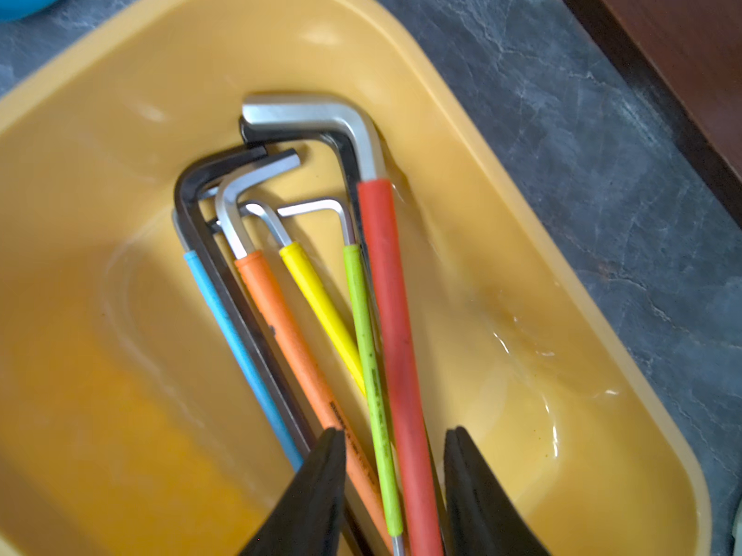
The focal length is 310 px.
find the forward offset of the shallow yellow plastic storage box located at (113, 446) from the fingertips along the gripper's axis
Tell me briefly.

Still 0.8 centimeters.

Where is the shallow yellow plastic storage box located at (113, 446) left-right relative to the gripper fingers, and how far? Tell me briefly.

About 9.7 centimeters to the left, I think.

